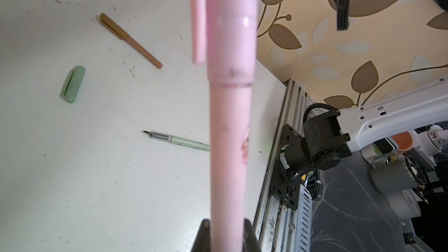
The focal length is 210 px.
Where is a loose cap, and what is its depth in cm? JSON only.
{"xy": [73, 84], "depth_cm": 29.8}
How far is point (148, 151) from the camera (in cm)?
32.0
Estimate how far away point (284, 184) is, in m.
0.433
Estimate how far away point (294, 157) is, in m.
0.440
